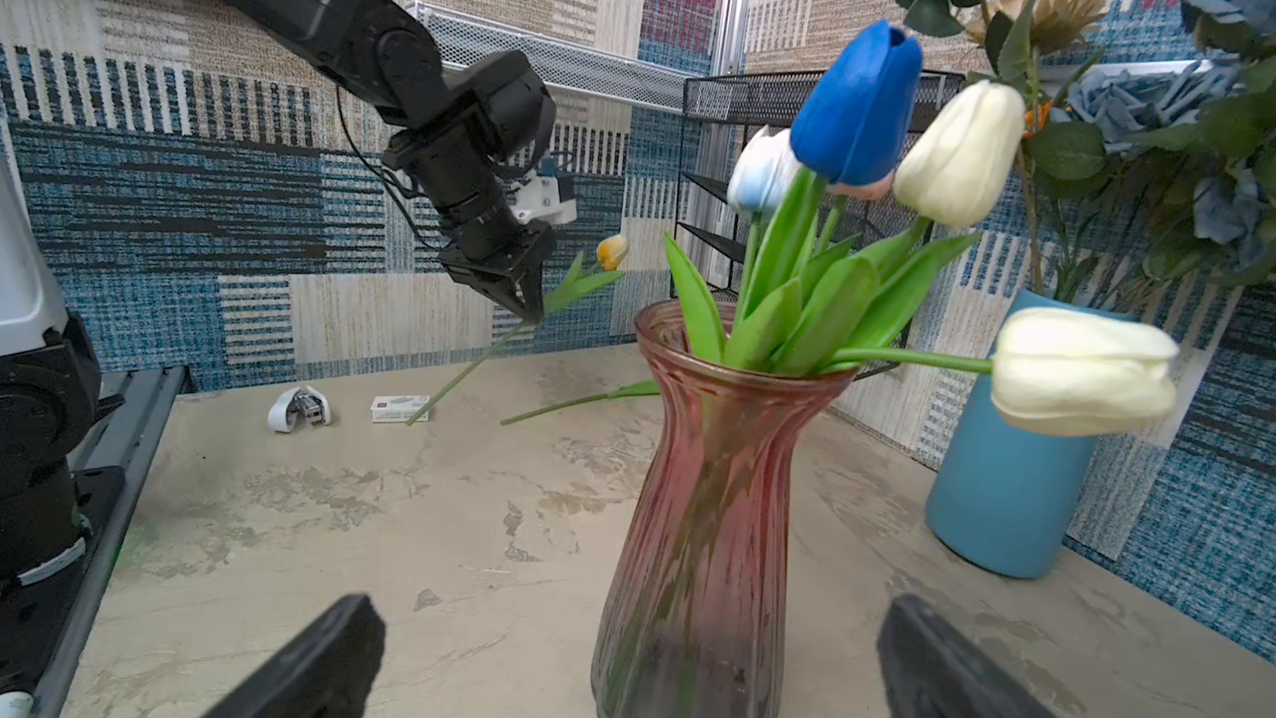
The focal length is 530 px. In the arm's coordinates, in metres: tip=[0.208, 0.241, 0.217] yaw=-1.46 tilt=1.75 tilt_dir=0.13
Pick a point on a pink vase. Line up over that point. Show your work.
Pink vase: pixel (688, 657)
Spot straight below the gripper: below the image
Error right in the image ≈ 0.044 m
Error up in the image ≈ 0.119 m
Image right, in the arm's axes = (cos(yaw), sin(yaw)) = (cos(-1.46), sin(-1.46)) = (0.111, -0.994)
Image up, in the arm's axes = (-sin(yaw), cos(yaw)) = (0.994, 0.111)
Move = error right × image right + error up × image up = 0.044 × (0.111, -0.994) + 0.119 × (0.994, 0.111) = (0.123, -0.031) m
Target = tip + move = (0.208, 0.241) + (0.123, -0.031) = (0.331, 0.210) m
Length of the move = √(0.123² + (-0.031)²) = 0.127 m
Lined up already (within 0.02 m)? 0.127 ≥ 0.02, so no
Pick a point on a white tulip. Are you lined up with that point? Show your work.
White tulip: pixel (1081, 372)
Spot straight below the gripper: below the image
Error right in the image ≈ 0.125 m
Error up in the image ≈ 0.060 m
Image right, in the arm's axes = (cos(yaw), sin(yaw)) = (cos(-1.46), sin(-1.46)) = (0.111, -0.994)
Image up, in the arm's axes = (-sin(yaw), cos(yaw)) = (0.994, 0.111)
Move = error right × image right + error up × image up = 0.125 × (0.111, -0.994) + 0.060 × (0.994, 0.111) = (0.074, -0.118) m
Target = tip + move = (0.208, 0.241) + (0.074, -0.118) = (0.282, 0.123) m
Length of the move = √(0.074² + (-0.118)²) = 0.139 m
Lined up (within 0.02 m)? 0.139 ≥ 0.02, so no
